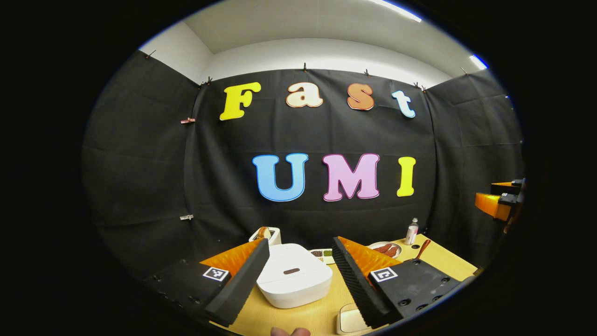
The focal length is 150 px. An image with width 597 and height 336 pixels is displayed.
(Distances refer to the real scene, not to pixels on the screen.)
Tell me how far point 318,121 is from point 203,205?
95.2cm

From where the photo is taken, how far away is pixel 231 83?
0.85m

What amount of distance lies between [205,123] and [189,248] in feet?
3.21

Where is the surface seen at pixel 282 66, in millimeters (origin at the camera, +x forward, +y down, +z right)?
(875, -918, -131)

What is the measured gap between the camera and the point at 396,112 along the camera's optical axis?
83.5 centimetres

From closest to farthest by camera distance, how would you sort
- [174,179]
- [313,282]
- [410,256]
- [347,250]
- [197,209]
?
[347,250] → [313,282] → [410,256] → [174,179] → [197,209]

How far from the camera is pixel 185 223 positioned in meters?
0.71

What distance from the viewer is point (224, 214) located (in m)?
0.82

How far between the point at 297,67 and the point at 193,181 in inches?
46.92

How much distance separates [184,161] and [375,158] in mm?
1230

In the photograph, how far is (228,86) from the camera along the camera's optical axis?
847 mm

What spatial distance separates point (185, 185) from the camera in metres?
0.77

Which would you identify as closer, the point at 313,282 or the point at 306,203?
the point at 313,282

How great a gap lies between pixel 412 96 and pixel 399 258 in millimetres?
1326

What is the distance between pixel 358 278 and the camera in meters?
0.06

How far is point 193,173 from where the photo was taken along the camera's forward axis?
0.81 metres

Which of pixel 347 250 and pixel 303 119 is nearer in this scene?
pixel 347 250

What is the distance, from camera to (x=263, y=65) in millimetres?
874

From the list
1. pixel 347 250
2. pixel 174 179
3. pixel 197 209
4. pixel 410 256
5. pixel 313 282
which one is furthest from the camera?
pixel 197 209

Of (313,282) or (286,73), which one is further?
(286,73)

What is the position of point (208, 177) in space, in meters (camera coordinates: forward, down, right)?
(0.818, 0.047, -0.577)

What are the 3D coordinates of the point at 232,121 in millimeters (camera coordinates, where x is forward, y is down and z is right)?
(835, -358, -433)

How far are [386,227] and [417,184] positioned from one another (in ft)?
1.37
